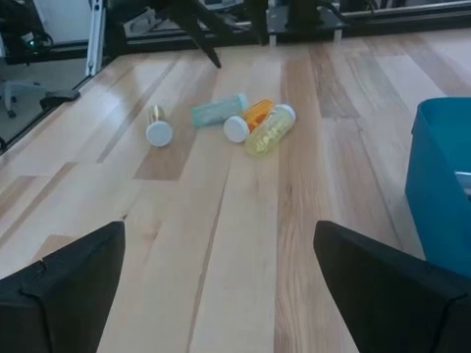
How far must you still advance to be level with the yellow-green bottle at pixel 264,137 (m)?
0.208 m.

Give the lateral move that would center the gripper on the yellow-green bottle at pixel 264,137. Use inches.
Roughly 2.4 in to the right for the yellow-green bottle at pixel 264,137.

